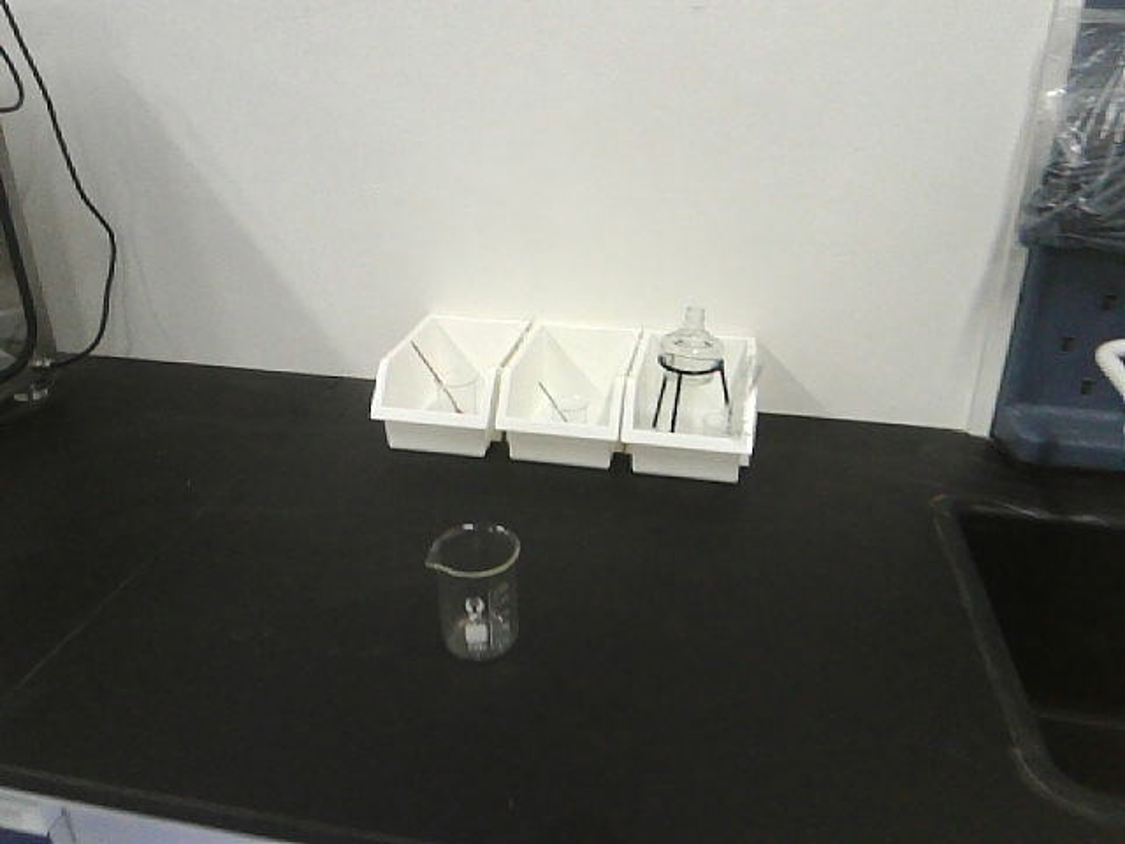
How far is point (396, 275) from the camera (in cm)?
124.0
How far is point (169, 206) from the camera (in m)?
1.287
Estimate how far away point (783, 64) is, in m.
1.033
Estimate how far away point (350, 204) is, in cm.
121.4
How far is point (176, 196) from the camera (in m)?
1.282
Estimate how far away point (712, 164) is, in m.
1.093
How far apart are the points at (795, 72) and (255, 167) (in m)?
0.746
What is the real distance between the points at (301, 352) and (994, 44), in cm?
100.6
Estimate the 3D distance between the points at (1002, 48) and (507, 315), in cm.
68.4
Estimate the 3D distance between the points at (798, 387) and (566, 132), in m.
0.460
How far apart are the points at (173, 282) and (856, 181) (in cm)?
100.4
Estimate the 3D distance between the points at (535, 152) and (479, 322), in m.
0.250
